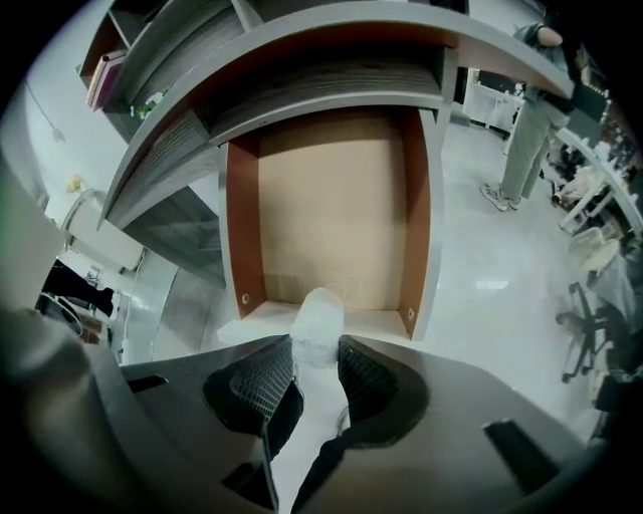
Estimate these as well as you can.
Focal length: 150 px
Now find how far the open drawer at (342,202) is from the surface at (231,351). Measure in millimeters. 153 mm
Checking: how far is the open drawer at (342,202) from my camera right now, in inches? 5.9 in
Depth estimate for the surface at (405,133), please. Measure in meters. 0.111 m
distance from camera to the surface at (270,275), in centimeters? 18.6 cm
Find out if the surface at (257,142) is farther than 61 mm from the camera yes
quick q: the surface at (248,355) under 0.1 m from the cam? yes
